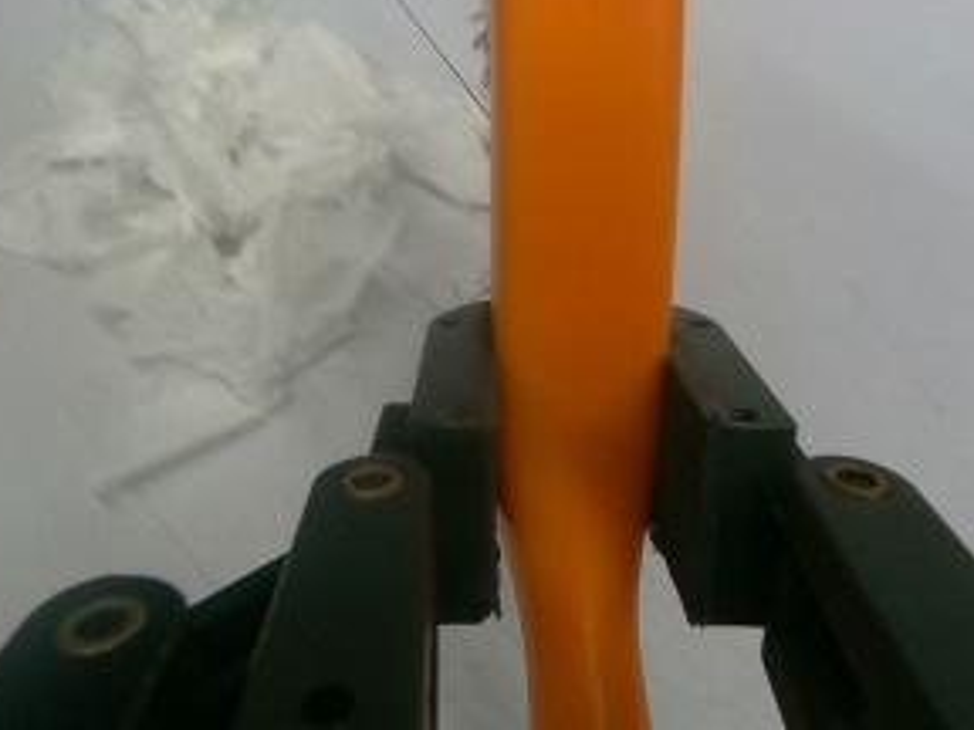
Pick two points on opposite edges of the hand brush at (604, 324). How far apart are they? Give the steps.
Physical size ≈ 2.1 cm
Edge pixels: (495, 324), (667, 324)
Size in the image = 667 − 495 = 172 px
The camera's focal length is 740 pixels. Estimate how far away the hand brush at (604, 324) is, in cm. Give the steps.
Depth = focal length × physical size / size in the image = 740 × 2.1 / 172 = 9.0 cm
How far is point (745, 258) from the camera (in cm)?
21.6
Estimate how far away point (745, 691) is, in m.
0.169
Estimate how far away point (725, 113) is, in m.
0.239
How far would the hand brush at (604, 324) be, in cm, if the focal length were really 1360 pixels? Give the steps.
Depth = focal length × physical size / size in the image = 1360 × 2.1 / 172 = 16.6 cm
